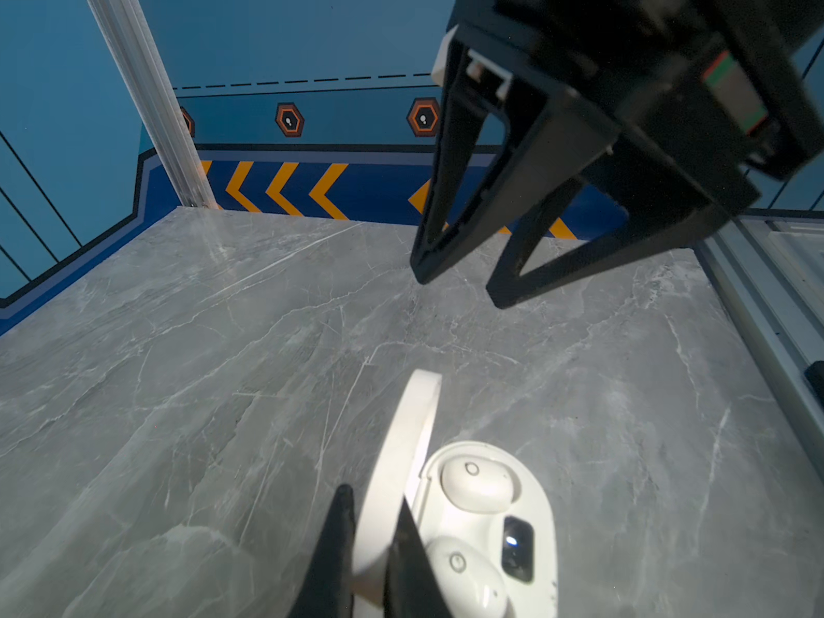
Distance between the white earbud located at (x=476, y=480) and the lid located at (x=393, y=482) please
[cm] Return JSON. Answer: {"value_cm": 4.2}
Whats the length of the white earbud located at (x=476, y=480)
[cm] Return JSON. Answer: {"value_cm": 2.2}
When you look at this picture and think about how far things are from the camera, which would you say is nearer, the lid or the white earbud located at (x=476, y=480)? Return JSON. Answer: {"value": "lid"}
